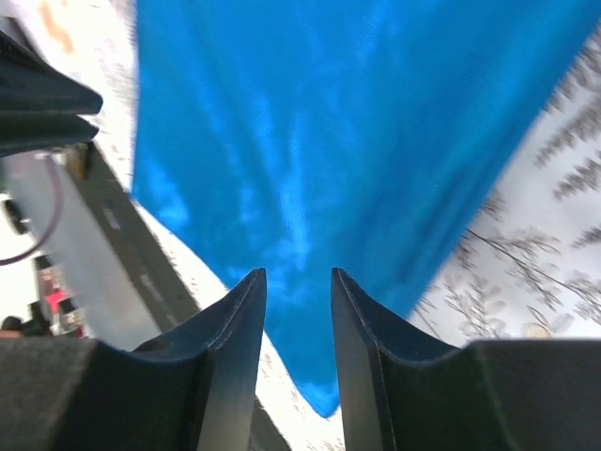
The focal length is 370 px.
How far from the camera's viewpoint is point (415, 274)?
166 mm

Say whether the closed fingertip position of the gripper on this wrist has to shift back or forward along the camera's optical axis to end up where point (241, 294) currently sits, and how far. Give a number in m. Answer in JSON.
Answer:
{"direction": "back", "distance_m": 0.038}

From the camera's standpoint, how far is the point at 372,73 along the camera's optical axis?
0.15 m

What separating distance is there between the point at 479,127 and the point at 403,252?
63mm

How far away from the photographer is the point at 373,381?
60 mm

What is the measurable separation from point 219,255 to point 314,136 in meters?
0.13

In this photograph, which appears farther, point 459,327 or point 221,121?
point 221,121

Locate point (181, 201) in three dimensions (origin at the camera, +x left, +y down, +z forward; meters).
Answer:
(0.092, -0.022, 0.283)

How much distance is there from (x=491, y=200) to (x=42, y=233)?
82.5 centimetres

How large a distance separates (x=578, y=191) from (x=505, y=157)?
2.4 centimetres

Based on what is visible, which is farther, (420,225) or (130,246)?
(130,246)

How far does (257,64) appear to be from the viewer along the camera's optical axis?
7.42 inches

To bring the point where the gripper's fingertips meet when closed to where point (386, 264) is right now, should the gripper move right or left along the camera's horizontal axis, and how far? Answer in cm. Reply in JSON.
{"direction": "right", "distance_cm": 4.2}

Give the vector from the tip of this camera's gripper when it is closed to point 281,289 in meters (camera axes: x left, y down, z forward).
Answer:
(0.011, 0.019, 0.085)

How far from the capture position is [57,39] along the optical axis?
0.35 meters

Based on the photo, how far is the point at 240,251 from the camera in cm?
25.4

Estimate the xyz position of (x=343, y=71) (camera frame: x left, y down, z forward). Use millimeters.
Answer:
(-18, -67, 157)

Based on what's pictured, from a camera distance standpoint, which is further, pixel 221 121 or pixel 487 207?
pixel 221 121

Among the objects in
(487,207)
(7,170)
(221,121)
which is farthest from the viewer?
(7,170)

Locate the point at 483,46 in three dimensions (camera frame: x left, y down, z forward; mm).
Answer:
(-57, -58, 115)

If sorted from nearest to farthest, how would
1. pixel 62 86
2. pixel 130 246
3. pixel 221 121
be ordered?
pixel 62 86
pixel 221 121
pixel 130 246

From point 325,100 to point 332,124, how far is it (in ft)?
0.04

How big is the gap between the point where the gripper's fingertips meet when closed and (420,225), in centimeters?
5.6

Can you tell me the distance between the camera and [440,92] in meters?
0.13

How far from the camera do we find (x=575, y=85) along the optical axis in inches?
4.31

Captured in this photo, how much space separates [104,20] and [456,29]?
27.4 centimetres

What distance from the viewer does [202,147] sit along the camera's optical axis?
0.24 metres
